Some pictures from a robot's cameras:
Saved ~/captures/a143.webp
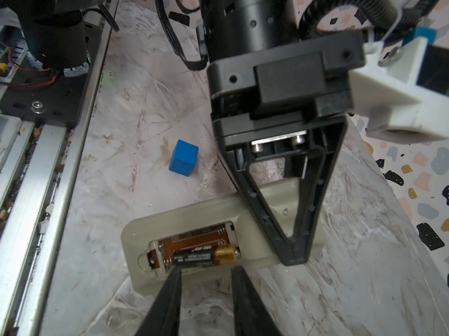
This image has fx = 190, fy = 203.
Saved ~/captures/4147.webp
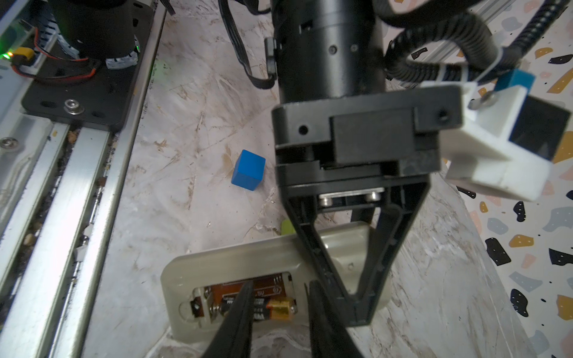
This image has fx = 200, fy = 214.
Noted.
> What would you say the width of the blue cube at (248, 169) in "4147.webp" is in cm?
roughly 3.3 cm
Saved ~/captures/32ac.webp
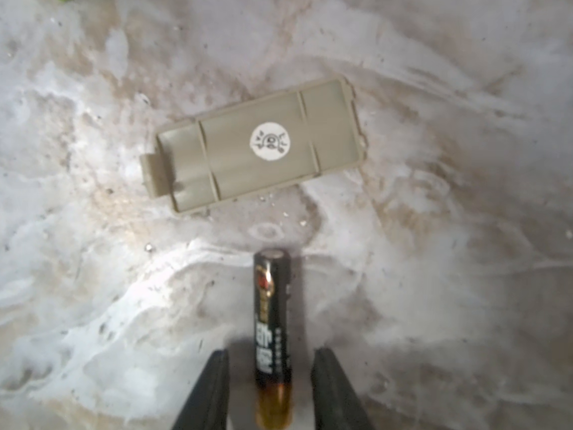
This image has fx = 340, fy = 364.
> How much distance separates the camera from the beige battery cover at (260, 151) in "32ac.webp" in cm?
About 9.5 cm from the camera.
